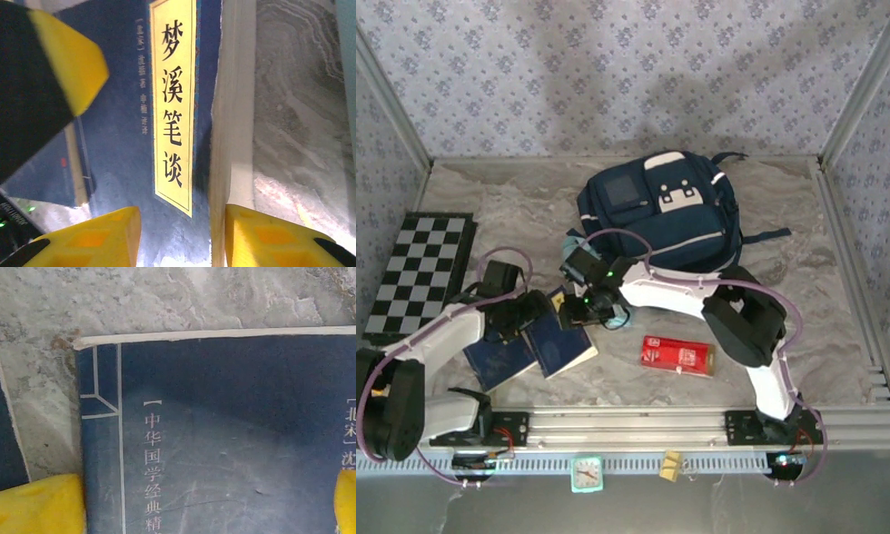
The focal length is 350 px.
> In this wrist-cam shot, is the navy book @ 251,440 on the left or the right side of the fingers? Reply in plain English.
With respect to the fingers, the navy book @ 251,440 is located on the right.
